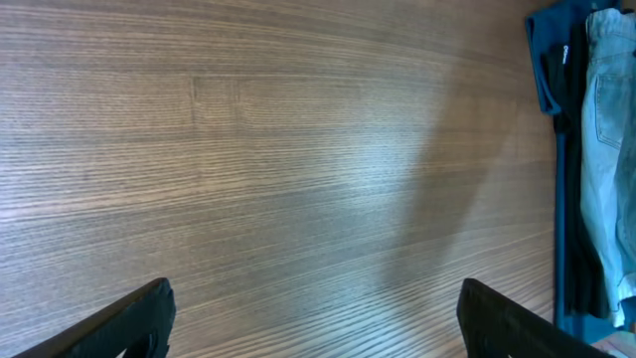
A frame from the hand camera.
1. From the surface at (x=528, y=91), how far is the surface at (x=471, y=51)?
About 15.2 centimetres
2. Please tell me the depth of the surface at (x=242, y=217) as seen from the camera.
About 27.8 centimetres
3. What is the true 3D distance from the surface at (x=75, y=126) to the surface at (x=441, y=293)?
About 41.8 centimetres
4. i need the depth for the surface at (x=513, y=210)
About 49.3 centimetres
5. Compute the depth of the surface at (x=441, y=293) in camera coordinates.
About 41.0 centimetres
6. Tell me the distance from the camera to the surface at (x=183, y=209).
About 25.4 centimetres
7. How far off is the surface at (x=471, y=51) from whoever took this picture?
About 43.7 centimetres
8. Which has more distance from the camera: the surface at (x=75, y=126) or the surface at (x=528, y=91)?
The surface at (x=528, y=91)
